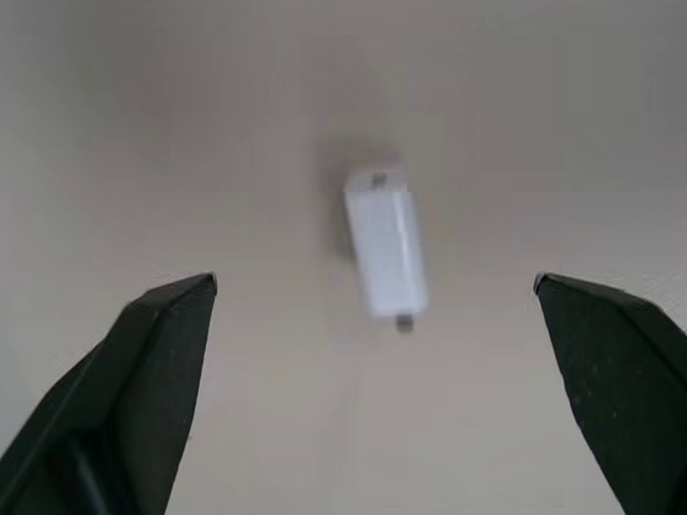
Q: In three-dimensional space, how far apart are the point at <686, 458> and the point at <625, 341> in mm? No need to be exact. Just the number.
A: 17
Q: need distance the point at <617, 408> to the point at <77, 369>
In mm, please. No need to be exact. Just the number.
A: 80
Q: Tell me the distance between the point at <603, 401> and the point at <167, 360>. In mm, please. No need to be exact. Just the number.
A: 70
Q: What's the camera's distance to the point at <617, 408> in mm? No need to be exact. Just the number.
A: 77
